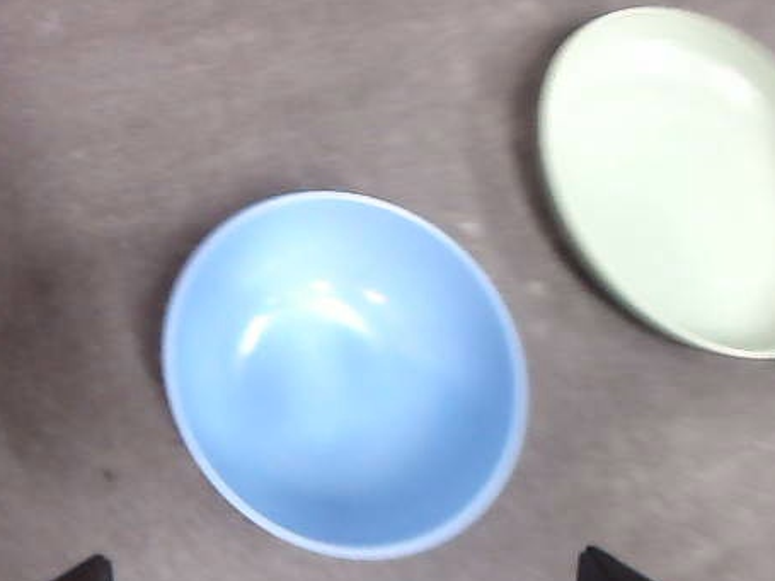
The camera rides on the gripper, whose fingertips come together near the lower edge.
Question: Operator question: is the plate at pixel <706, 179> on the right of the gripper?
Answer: yes

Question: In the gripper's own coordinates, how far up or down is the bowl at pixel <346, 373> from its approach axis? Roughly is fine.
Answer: 4 centimetres down.

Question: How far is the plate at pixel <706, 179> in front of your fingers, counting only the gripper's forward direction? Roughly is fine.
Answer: 34 centimetres forward.

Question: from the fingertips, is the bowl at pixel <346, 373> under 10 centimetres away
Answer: no

